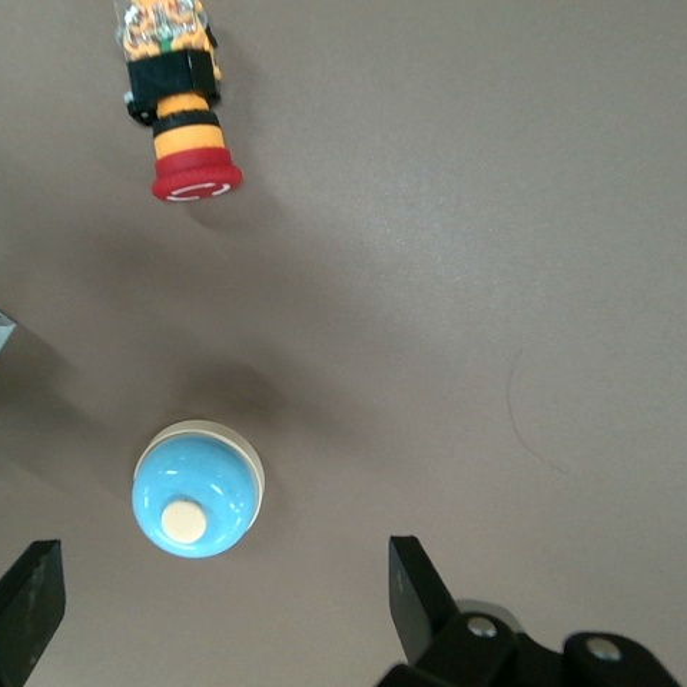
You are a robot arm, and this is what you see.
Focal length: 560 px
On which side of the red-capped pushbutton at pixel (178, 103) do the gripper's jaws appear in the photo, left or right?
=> right
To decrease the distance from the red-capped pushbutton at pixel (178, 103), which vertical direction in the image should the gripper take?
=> up
